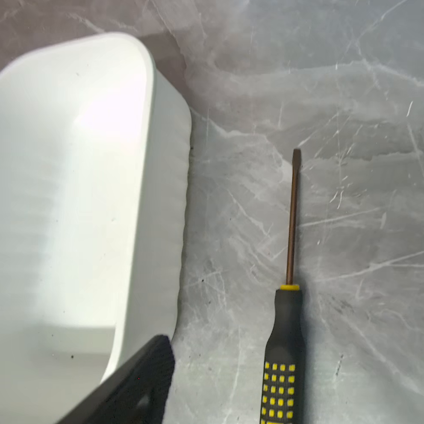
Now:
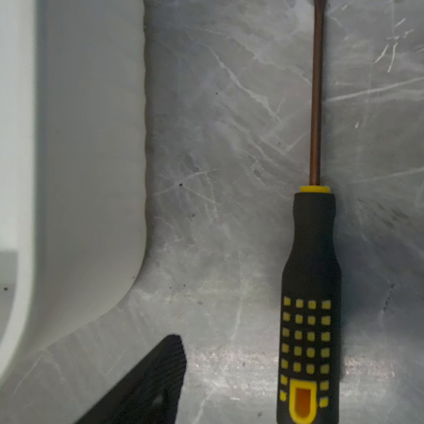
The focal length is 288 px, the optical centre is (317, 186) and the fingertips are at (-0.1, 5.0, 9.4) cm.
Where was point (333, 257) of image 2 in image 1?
[300, 334]
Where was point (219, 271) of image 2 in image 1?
[225, 344]
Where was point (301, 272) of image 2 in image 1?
[277, 345]
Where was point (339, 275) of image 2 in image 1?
[305, 347]
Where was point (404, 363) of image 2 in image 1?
[350, 416]
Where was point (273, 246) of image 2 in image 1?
[262, 325]
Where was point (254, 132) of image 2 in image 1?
[253, 245]
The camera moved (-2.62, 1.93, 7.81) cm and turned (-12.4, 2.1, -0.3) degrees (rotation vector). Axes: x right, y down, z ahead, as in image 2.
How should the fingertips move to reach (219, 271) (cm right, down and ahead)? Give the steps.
In image 1: (225, 344)
Lens distortion: small
Without the rotation = (225, 344) rotated by (12.4, -2.1, 0.3) degrees = (221, 271)
Disparity in x = 221 - 219 = 2 px, too small to triangulate
Depth ≈ 14.5 cm
Right of the camera ≈ -4.9 cm
Down from the camera ≈ 4.0 cm
Offset = (right, down, depth) - fingertips = (-4.9, 4.0, 14.5) - (-0.1, 5.0, 9.4) = (-4.8, -1.0, 5.1) cm
Between the fingers? no
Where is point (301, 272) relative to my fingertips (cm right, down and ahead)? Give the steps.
In image 1: (277, 345)
Lens distortion: small
Without the rotation = (277, 345) rotated by (12.4, -2.1, 0.3) degrees = (270, 272)
Disparity in x = 270 - 301 = -31 px
Pixels from centre = 270 - 317 = -47 px
Depth = (focal length × move right - pixels from centre × move ahead) / disparity = (288 × (-2.62) - (-47) × 7.81) / (-31) = (-754.56 - (-367.07)) / (-31) = -387.49 / (-31) = 12.5 cm
Right of the camera ≈ -0.7 cm
Down from the camera ≈ 3.5 cm
Offset = (right, down, depth) - fingertips = (-0.7, 3.5, 12.5) - (-0.1, 5.0, 9.4) = (-0.6, -1.5, 3.1) cm
Between the fingers? no
